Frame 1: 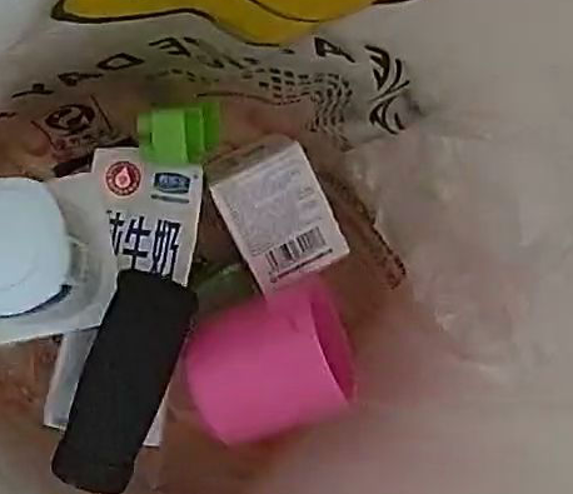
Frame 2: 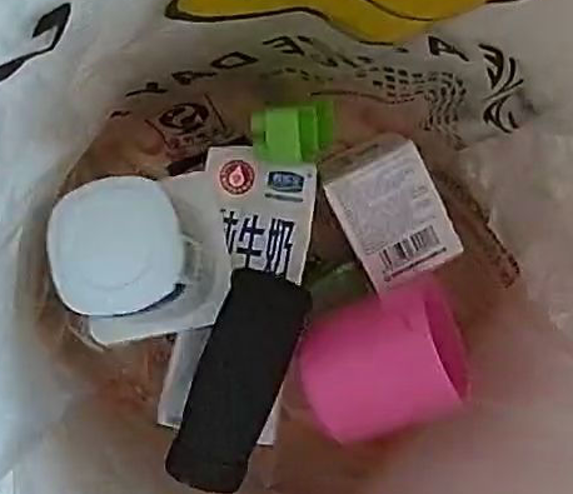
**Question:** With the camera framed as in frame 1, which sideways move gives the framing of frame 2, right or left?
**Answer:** left

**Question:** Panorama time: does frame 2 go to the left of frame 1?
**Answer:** yes

